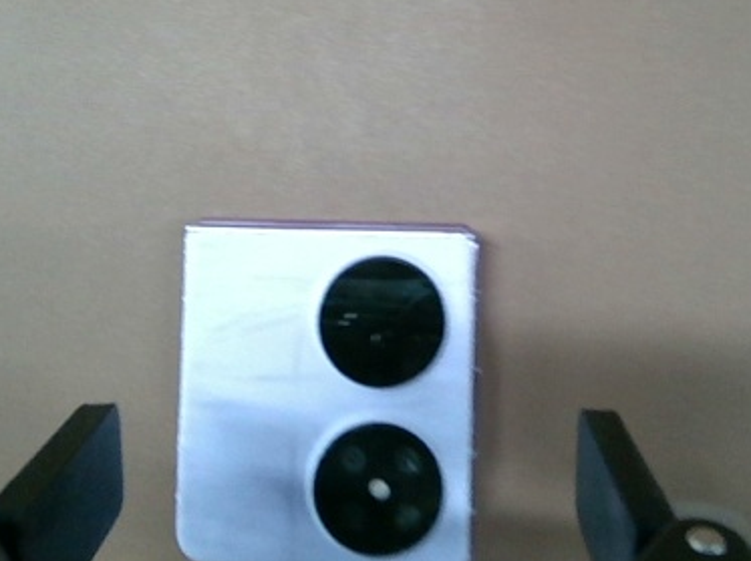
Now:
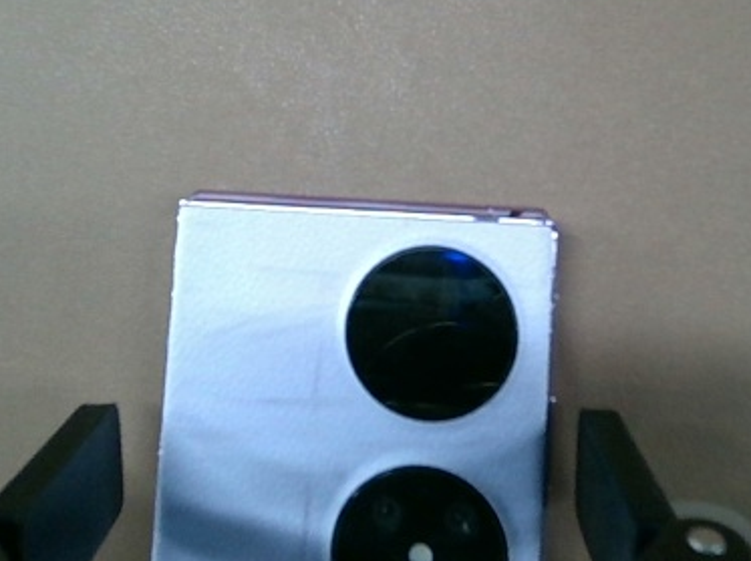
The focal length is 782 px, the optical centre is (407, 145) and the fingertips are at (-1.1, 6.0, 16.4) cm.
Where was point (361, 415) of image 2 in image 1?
[331, 385]
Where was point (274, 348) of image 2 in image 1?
[264, 338]
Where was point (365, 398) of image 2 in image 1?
[334, 373]
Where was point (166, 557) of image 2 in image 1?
[187, 499]
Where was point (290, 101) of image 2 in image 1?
[270, 144]
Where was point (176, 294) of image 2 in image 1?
[187, 299]
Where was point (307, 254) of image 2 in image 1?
[287, 265]
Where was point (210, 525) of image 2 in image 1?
[221, 473]
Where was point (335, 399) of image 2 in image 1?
[311, 374]
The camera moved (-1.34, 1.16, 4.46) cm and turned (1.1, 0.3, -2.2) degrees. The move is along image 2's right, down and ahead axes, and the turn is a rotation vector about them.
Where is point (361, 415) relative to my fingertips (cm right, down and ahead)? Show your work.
Match in image 1: (331, 385)
Lens distortion: small
With the camera's turn undone = (331, 385) rotated by (-1.1, -0.3, 2.2) degrees = (317, 398)
Shift in x = 317 - 361 = -44 px
Pixels from centre = 317 - 407 = -90 px
Depth = (focal length · move right - pixels from centre · move ahead) / shift = (782 · (-1.34) - (-90) · 4.46) / (-44) = (-1047.88 - (-401.4)) / (-44) = -646.48 / (-44) = 14.7 cm
Right of the camera = (x - centre x) · depth / focal length = (361 - 407) · 14.7 / 782 = -0.9 cm
Down from the camera = (y - centre y) · depth / focal length = (415 - 145) · 14.7 / 782 = 5.1 cm
Offset = (right, down, depth) - fingertips = (-0.9, 5.1, 14.7) - (-1.1, 6.0, 16.4) = (0.2, -0.9, -1.7) cm
Between the fingers? maybe
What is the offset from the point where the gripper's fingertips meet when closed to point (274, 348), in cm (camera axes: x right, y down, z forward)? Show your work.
Match in image 1: (264, 338)
Lens distortion: small
With the camera's turn undone = (264, 338) rotated by (-1.1, -0.3, 2.2) degrees = (251, 348)
Shift in x = 251 - 274 = -23 px
Pixels from centre = 251 - 407 = -156 px
Depth = (focal length · move right - pixels from centre · move ahead) / shift = (782 · (-1.34) - (-156) · 4.46) / (-23) = (-1047.88 - (-695.76)) / (-23) = -352.12 / (-23) = 15.3 cm
Right of the camera = (x - centre x) · depth / focal length = (274 - 407) · 15.3 / 782 = -2.6 cm
Down from the camera = (y - centre y) · depth / focal length = (348 - 145) · 15.3 / 782 = 4.0 cm
Offset = (right, down, depth) - fingertips = (-2.6, 4.0, 15.3) - (-1.1, 6.0, 16.4) = (-1.5, -2.0, -1.1) cm
Between the fingers? no
